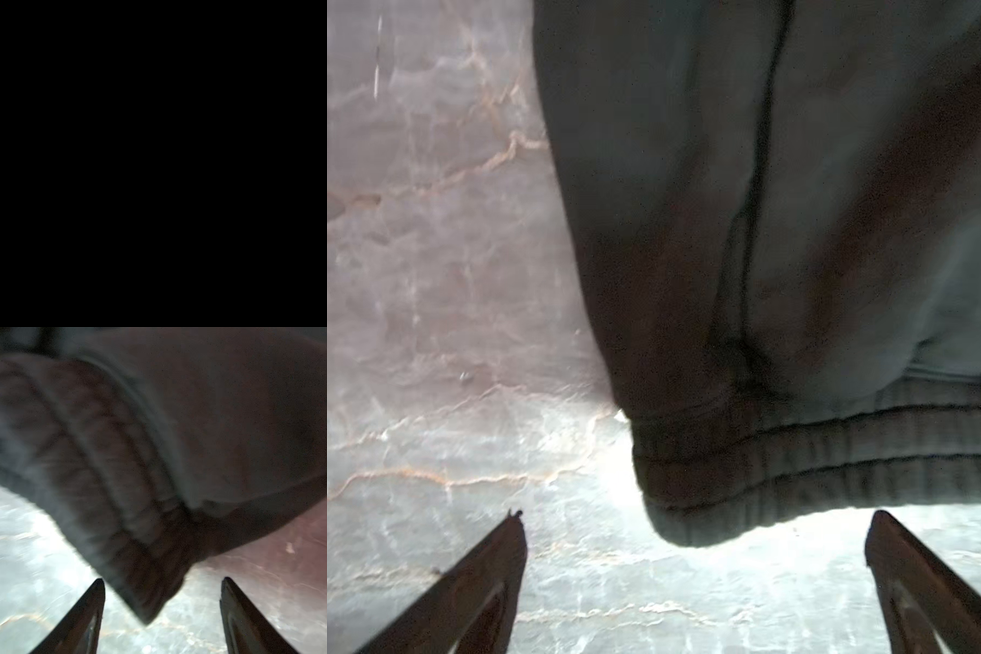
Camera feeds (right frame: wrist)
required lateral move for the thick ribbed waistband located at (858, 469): right
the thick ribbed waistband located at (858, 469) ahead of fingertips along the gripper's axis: 32mm
